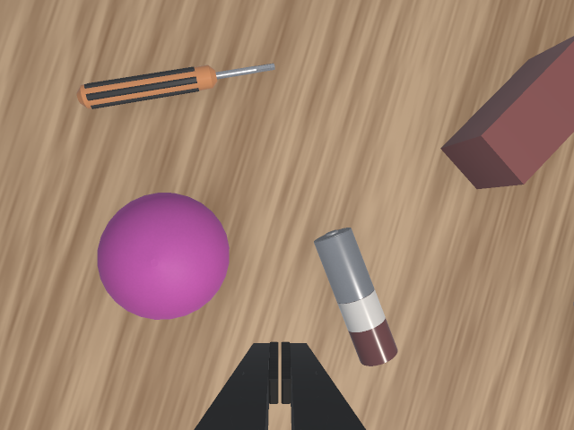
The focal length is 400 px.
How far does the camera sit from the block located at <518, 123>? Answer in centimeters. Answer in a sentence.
The block located at <518, 123> sits about 19.5 centimetres away.
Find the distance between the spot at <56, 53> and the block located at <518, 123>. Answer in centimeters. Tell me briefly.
23.2 centimetres
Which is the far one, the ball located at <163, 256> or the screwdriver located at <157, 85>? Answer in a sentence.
The screwdriver is the farther one.
